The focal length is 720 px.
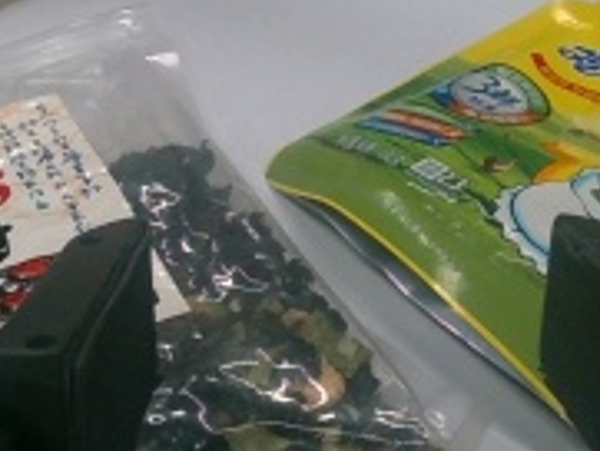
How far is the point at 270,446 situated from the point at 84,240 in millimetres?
77

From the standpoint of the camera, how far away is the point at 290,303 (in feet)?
0.578

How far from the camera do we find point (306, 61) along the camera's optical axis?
0.970 feet

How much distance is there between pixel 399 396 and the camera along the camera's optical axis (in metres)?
0.165

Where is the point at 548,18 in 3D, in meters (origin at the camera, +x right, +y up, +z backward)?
(0.099, 0.083, -0.288)

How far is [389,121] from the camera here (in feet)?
0.765

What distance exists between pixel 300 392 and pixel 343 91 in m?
0.150

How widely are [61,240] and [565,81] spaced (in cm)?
18.2

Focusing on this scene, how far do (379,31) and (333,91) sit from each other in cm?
4.7

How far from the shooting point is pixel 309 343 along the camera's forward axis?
16.8 centimetres

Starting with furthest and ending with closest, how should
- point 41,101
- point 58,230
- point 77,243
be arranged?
1. point 41,101
2. point 58,230
3. point 77,243

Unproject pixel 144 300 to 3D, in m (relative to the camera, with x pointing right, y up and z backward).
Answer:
(-0.020, -0.010, -0.094)

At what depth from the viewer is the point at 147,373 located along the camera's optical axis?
95mm

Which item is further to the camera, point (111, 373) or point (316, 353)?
point (316, 353)

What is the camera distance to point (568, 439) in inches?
6.85

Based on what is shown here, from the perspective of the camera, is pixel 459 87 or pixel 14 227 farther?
pixel 459 87

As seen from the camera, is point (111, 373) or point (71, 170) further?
point (71, 170)

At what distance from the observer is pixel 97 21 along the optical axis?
309mm

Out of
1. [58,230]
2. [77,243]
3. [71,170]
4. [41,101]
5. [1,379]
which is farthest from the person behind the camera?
[41,101]

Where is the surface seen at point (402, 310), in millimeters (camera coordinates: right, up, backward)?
(29, -24, -203)

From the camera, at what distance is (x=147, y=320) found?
95 mm

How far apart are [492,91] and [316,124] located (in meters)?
0.063

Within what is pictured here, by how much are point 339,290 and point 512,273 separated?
0.052m
